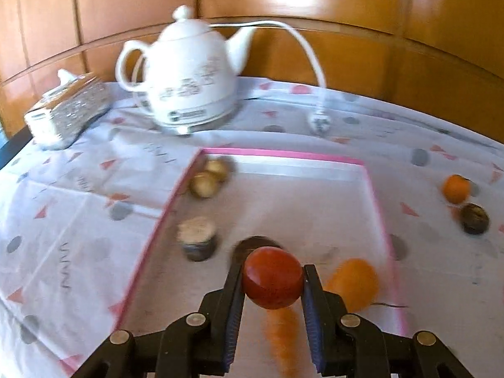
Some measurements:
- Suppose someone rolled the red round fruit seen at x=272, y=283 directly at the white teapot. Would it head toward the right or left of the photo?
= left
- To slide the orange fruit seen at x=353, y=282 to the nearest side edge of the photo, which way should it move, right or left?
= right
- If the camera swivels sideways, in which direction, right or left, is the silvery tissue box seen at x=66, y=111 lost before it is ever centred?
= right
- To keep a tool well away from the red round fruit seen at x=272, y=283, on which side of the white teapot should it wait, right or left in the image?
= left
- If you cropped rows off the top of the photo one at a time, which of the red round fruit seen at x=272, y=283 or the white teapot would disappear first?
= the white teapot
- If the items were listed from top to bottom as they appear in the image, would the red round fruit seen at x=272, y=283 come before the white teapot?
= no
